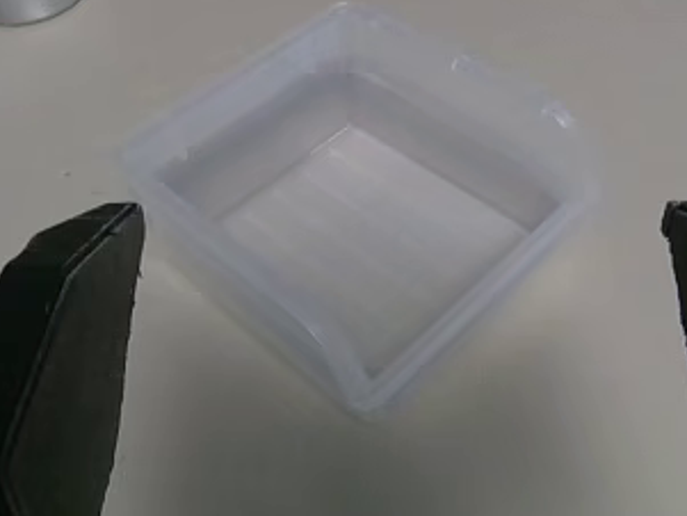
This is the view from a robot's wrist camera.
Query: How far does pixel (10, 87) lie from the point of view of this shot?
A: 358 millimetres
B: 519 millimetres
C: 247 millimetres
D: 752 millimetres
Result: A
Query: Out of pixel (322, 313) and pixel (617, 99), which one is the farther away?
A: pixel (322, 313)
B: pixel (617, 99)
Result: B
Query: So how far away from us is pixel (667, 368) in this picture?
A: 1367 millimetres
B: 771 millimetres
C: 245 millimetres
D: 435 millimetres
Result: C
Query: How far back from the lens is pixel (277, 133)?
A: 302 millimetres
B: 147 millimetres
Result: A
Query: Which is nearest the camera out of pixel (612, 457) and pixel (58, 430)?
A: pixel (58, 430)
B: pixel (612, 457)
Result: A
